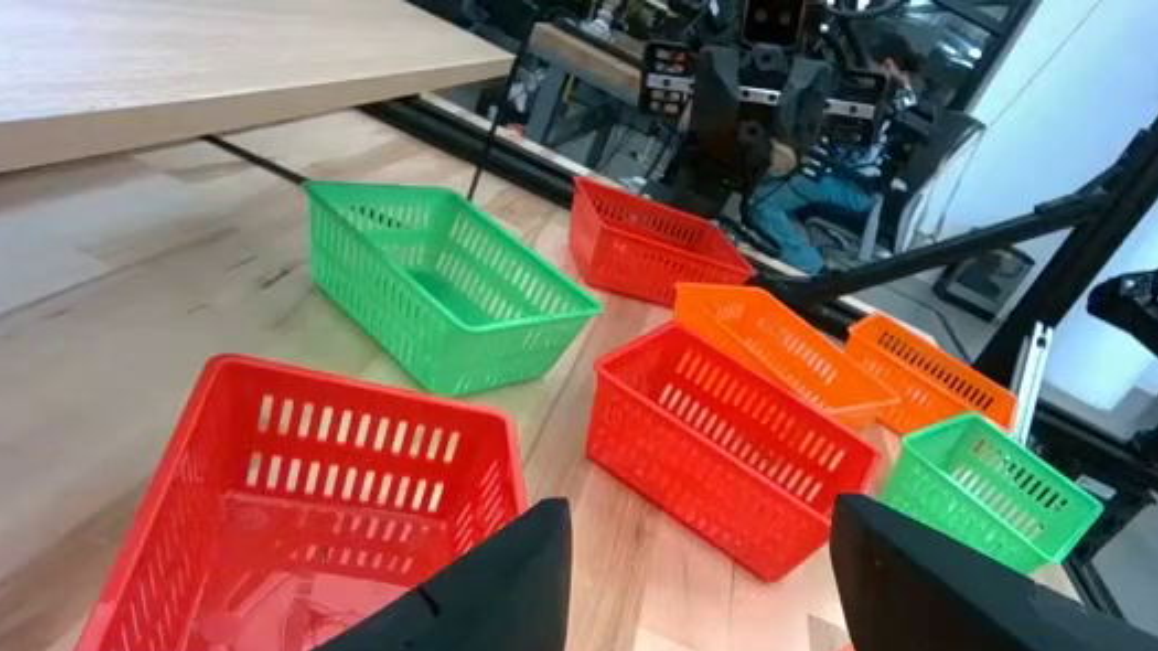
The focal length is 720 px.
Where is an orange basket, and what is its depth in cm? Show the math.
Pixel: (744, 305)
Endpoints: (688, 285), (880, 410)
Size in the image = √((880 − 688)² + (410 − 285)²) = 229 px
Actual size ≈ 17.4 cm
Depth = focal length × actual size ÷ size in the image = 720 × 17.4 ÷ 229 = 54.7 cm
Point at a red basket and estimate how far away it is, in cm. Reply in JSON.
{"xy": [645, 246], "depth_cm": 58.5}
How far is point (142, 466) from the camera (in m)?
0.272
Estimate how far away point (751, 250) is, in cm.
82.3
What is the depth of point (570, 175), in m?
0.778
